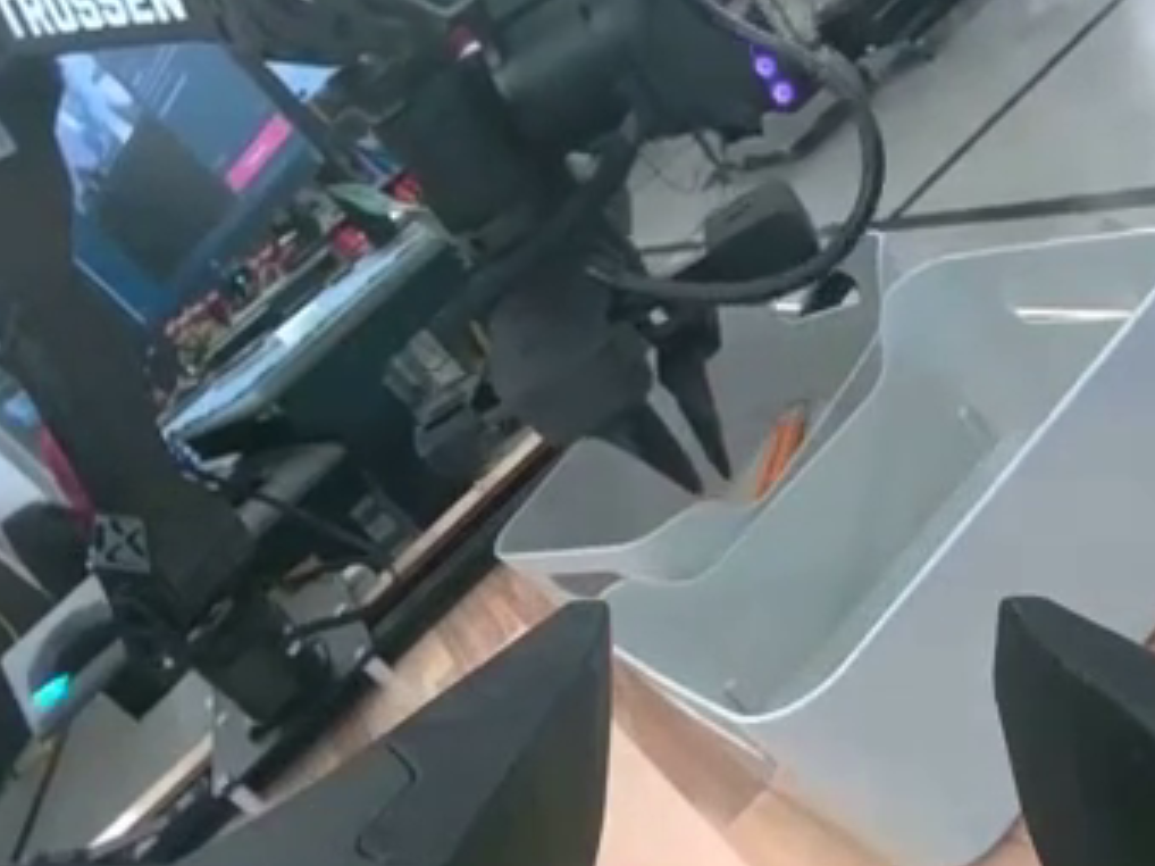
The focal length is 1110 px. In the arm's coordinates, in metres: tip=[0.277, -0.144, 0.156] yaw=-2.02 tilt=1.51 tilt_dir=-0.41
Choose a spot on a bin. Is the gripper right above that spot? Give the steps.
Bin: pixel (1040, 468)
Going straight down, the gripper lands: below the image
Offset right in the image ≈ 0.030 m
Offset up in the image ≈ 0.179 m
Image right, in the arm's axes = (cos(yaw), sin(yaw)) = (cos(-2.02), sin(-2.02)) = (-0.434, -0.901)
Image up, in the arm's axes = (-sin(yaw), cos(yaw)) = (0.901, -0.434)
Move = offset right * image right + offset up * image up = 0.030 * (-0.434, -0.901) + 0.179 * (0.901, -0.434) = (0.148, -0.105) m
New position = tip + move = (0.277, -0.144) + (0.148, -0.105) = (0.425, -0.249) m
Distance to move = sqrt(0.148^2 + (-0.105)^2) = 0.181 m
Lined up (within 0.02 m)? 0.181 >= 0.02, so no
